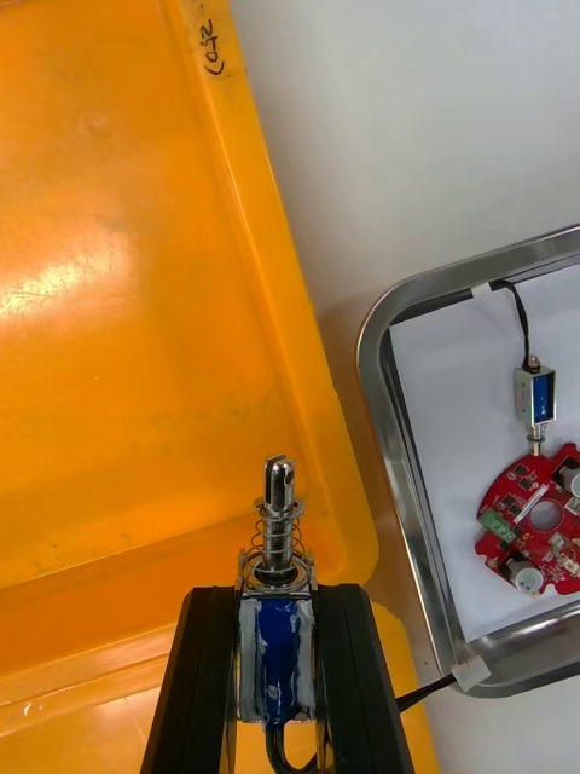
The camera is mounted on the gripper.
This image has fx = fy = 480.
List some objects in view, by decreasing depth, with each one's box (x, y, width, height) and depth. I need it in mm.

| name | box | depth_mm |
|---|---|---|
| silver metal tray | [358, 226, 222, 472] | 289 |
| red circuit board | [475, 444, 105, 151] | 277 |
| white paper sheet | [392, 266, 188, 375] | 260 |
| orange plastic tray | [0, 0, 377, 737] | 244 |

